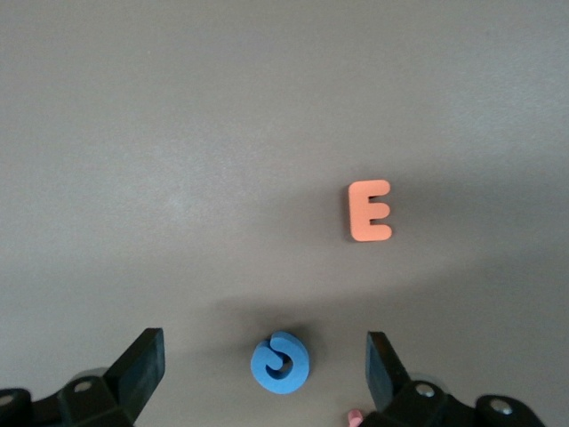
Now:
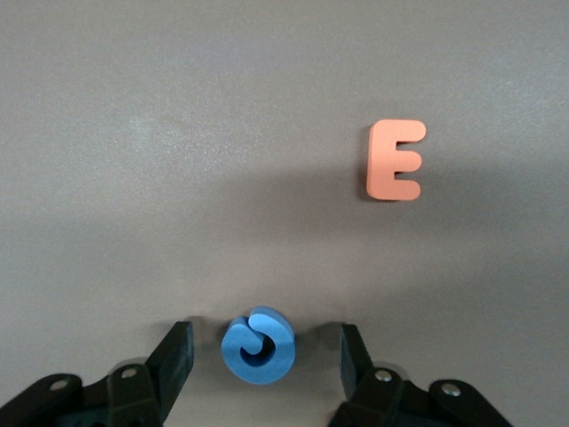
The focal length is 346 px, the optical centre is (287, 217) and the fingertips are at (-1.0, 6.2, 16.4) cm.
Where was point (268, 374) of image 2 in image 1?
[290, 385]
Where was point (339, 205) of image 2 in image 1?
[330, 247]
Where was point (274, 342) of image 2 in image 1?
[291, 359]
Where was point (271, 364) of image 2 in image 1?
[291, 376]
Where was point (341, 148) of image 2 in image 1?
[328, 203]
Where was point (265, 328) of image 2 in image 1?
[283, 348]
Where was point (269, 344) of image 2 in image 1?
[287, 361]
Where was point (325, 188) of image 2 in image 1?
[319, 235]
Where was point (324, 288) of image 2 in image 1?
[326, 313]
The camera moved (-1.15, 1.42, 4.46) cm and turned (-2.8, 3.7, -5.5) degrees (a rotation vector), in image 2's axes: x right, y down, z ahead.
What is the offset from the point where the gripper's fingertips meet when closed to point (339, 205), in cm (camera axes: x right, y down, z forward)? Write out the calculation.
Match in image 1: (330, 247)
Lens distortion: small
With the camera's turn undone = (330, 247) rotated by (2.8, -3.7, 5.5) degrees = (305, 233)
Disparity in x = 305 - 339 = -34 px
Pixels from centre = 305 - 287 = 18 px
Depth = (focal length * move right - pixels from centre * move ahead) / disparity = (346 * (-1.15) - 18 * 4.46) / (-34) = (-397.9 - 80.28) / (-34) = -478.18 / (-34) = 14.1 cm
Right of the camera = (x - centre x) * depth / focal length = (339 - 287) * 14.1 / 346 = 2.1 cm
Down from the camera = (y - centre y) * depth / focal length = (205 - 217) * 14.1 / 346 = -0.5 cm
Offset = (right, down, depth) - fingertips = (2.1, -0.5, 14.1) - (-1.0, 6.2, 16.4) = (3.1, -6.7, -2.3) cm
Would closing now pinch that exact spot? no
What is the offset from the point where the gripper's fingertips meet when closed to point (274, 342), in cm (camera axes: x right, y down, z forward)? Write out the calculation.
Match in image 1: (291, 359)
Lens distortion: small
With the camera's turn undone = (291, 359) rotated by (2.8, -3.7, 5.5) degrees = (256, 339)
Disparity in x = 256 - 274 = -18 px
Pixels from centre = 256 - 287 = -31 px
Depth = (focal length * move right - pixels from centre * move ahead) / disparity = (346 * (-1.15) - (-31) * 4.46) / (-18) = (-397.9 - (-138.26)) / (-18) = -259.64 / (-18) = 14.4 cm
Right of the camera = (x - centre x) * depth / focal length = (274 - 287) * 14.4 / 346 = -0.5 cm
Down from the camera = (y - centre y) * depth / focal length = (342 - 217) * 14.4 / 346 = 5.2 cm
Offset = (right, down, depth) - fingertips = (-0.5, 5.2, 14.4) - (-1.0, 6.2, 16.4) = (0.5, -1.0, -2.0) cm
Would closing now pinch that exact spot? maybe
